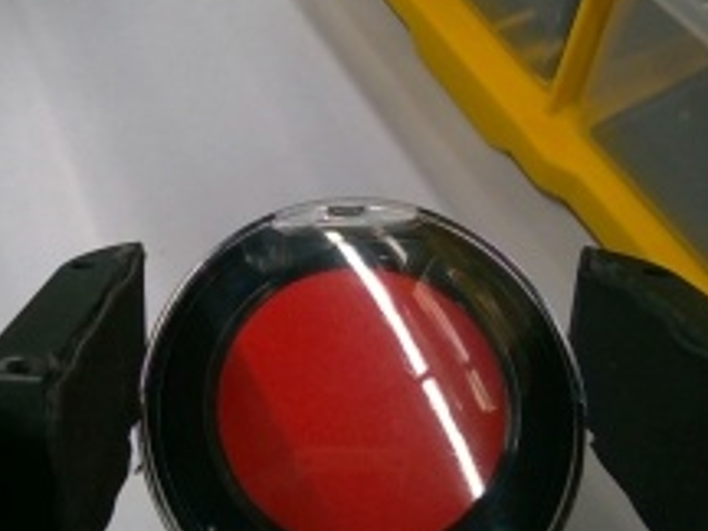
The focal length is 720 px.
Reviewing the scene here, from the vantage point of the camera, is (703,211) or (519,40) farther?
(519,40)

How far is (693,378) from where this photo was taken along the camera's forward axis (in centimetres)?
7.6

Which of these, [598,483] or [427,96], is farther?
[427,96]

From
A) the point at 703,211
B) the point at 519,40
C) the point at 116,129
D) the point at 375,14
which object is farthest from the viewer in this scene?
the point at 375,14

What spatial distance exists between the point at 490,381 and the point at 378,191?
0.16m

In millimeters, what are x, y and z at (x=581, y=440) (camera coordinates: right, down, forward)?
(26, 20, 85)

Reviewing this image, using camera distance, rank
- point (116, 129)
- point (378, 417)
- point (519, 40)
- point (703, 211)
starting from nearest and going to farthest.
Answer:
point (378, 417), point (703, 211), point (519, 40), point (116, 129)

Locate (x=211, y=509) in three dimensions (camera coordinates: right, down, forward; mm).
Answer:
(-16, 28, 81)

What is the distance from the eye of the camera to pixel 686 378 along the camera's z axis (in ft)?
0.25

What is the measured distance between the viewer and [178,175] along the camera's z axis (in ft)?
0.80

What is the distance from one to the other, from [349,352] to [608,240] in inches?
5.94

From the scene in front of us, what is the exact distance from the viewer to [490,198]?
23.8 centimetres

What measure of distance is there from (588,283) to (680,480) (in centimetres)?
2.8

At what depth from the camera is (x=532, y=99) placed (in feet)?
0.74

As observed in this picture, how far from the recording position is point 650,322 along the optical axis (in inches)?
3.26

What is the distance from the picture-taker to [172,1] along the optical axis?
28.4cm

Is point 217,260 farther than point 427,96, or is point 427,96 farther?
point 427,96

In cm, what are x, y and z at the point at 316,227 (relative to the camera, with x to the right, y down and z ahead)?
(-0.5, -0.5, 9.1)

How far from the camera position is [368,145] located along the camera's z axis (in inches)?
9.78

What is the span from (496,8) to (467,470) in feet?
0.61

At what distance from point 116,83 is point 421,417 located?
22.1 centimetres

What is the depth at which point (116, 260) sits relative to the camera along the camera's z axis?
0.09 meters
